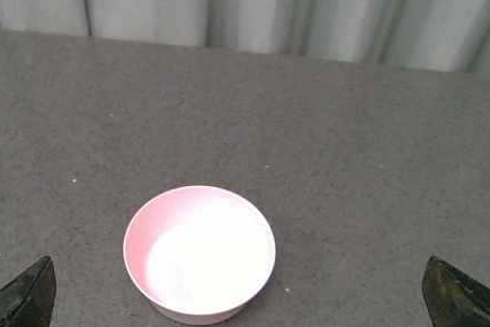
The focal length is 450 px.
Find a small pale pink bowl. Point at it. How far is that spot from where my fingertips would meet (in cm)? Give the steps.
Where the fingertips would meet: pixel (229, 268), depth ≈ 10.0 cm
Small pale pink bowl: pixel (199, 252), depth ≈ 40.0 cm
Ahead = object depth − fingertip depth = 40.0 − 10.0 = 30.0 cm
Right of the fingertips ≈ -0.3 cm
Down from the fingertips ≈ 5.2 cm
Distance = √(ahead² + right² + down²) = √(30.0² + (-0.3)² + 5.2²) = 30.4 cm
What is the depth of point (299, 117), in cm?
54.6
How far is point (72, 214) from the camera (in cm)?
43.4
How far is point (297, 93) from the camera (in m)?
0.58
